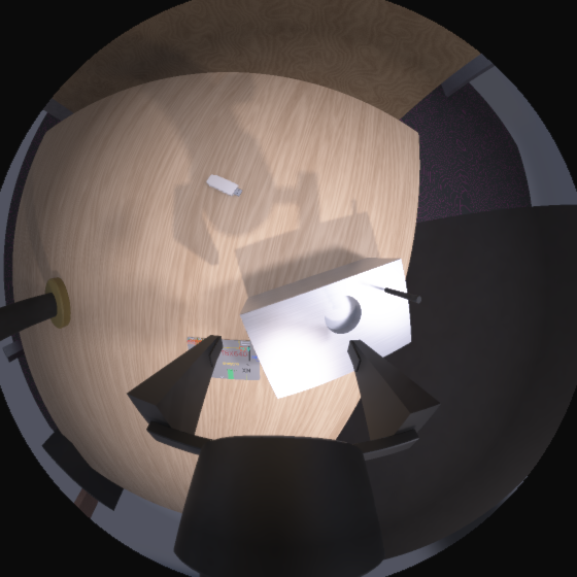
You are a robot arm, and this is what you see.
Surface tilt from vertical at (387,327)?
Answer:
90 degrees.
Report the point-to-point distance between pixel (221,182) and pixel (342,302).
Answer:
6.6 inches.
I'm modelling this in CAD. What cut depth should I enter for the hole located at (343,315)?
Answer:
0.4 inches.
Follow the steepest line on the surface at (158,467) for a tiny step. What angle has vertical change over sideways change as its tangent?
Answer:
0 degrees.
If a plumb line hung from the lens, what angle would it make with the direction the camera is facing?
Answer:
11 degrees.
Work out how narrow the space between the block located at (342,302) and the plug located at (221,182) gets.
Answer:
4.1 inches.
